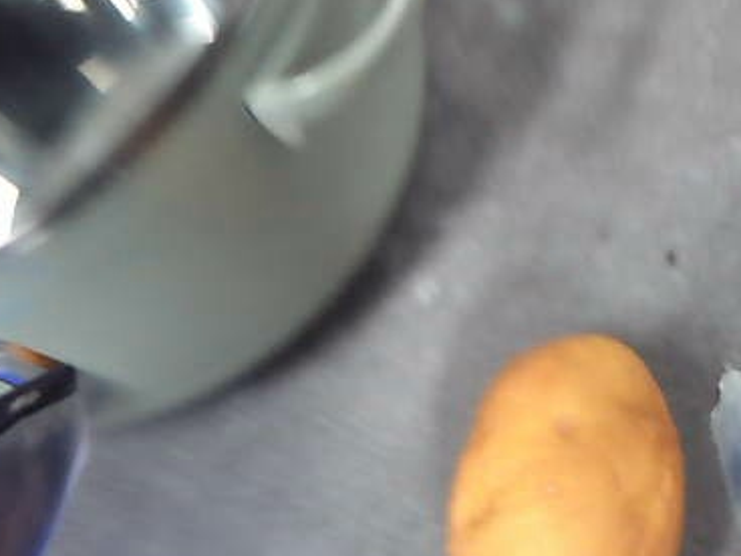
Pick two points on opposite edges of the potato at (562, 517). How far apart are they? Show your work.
Physical size ≈ 6.2 cm
Endpoints: (450, 517), (681, 517)
Apparent size = 681 - 450 = 231 px
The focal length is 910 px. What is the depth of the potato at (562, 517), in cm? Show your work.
Depth = focal length * physical size / apparent size = 910 * 6.2 / 231 = 24.4 cm
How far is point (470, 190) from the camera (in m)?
0.347
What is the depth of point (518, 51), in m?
0.366
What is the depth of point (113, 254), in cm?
24.0
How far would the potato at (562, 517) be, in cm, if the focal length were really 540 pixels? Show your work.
Depth = focal length * physical size / apparent size = 540 * 6.2 / 231 = 14.5 cm
